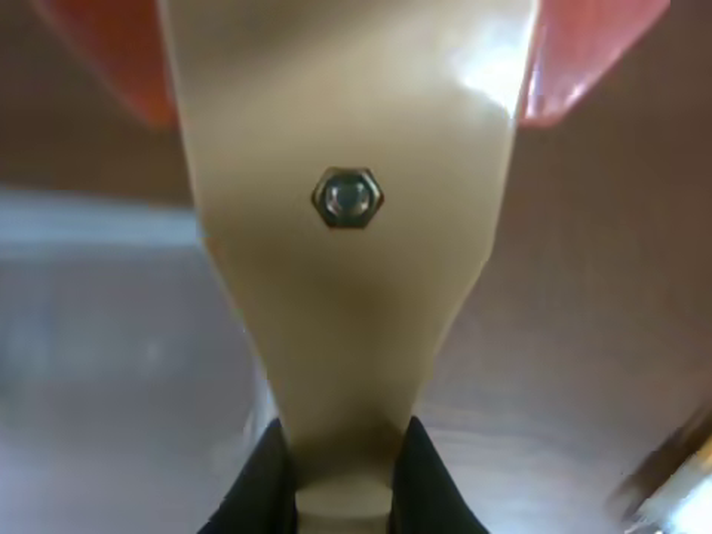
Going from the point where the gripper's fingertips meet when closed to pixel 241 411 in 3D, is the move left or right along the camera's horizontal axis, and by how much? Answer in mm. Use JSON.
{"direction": "left", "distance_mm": 81}

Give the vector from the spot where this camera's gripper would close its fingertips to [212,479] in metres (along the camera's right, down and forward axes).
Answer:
(-0.102, 0.124, 0.258)

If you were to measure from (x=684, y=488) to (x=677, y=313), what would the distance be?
13.1cm

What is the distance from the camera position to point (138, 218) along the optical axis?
1.141ft

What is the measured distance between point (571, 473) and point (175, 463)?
0.299 metres

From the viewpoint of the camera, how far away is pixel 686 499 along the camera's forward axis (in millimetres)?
361

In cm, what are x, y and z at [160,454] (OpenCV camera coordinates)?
(-14.5, 14.0, 35.0)

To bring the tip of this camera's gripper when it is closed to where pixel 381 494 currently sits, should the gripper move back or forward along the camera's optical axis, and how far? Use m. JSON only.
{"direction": "back", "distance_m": 0.018}

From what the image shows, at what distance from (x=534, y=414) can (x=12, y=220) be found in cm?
41.6

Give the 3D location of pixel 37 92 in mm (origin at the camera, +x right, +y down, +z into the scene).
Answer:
(-236, -129, 343)

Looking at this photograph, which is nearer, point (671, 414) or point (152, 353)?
point (152, 353)

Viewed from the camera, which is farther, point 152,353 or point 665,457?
point 665,457

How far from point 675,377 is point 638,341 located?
40mm

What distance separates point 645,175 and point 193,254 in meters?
0.347

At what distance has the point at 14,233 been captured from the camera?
1.118ft

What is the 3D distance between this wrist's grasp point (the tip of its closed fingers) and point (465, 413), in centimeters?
29.4

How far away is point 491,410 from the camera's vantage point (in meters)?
0.367

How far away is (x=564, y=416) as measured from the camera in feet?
1.218

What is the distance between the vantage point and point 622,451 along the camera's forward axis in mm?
375

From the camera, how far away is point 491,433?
36.8 centimetres

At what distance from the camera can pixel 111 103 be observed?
0.347 meters

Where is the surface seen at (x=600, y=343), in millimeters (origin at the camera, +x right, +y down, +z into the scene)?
(185, 58, 373)

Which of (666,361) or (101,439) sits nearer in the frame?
(101,439)

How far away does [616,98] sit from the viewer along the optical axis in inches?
14.69

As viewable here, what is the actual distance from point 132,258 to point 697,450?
452mm
